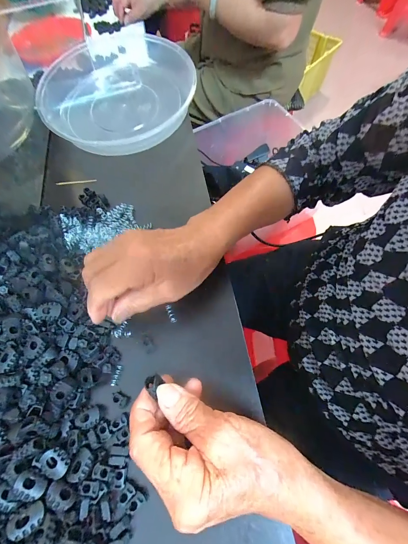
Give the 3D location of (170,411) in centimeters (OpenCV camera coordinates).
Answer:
(-2.4, 9.9, 17.4)

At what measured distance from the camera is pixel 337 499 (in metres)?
0.154

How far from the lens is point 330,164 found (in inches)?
10.39

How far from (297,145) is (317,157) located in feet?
0.087

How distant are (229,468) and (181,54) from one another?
50.2 centimetres

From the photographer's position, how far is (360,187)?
0.875 feet

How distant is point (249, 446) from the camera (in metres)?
0.148

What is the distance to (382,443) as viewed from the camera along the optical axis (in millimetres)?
244

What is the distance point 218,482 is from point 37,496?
14.4 cm

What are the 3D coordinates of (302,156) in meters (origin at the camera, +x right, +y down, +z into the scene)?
(0.109, -0.128, 0.273)

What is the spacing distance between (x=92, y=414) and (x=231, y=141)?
0.634 metres

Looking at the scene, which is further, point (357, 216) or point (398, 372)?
point (357, 216)

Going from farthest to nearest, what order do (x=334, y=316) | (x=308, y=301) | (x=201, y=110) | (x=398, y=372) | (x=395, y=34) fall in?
1. (x=395, y=34)
2. (x=201, y=110)
3. (x=308, y=301)
4. (x=334, y=316)
5. (x=398, y=372)

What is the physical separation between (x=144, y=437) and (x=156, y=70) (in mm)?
525

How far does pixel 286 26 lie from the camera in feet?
1.797

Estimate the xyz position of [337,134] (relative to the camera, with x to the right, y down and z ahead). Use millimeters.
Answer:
(132, -136, 244)

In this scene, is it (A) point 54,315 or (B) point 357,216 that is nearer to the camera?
(A) point 54,315

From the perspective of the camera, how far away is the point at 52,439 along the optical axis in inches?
7.87

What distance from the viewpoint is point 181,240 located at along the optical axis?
0.675 feet

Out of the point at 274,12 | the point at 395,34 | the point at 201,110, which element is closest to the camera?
the point at 274,12

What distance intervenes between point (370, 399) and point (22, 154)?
1.656ft

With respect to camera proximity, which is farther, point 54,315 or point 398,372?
point 54,315

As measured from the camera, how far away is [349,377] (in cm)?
25.5
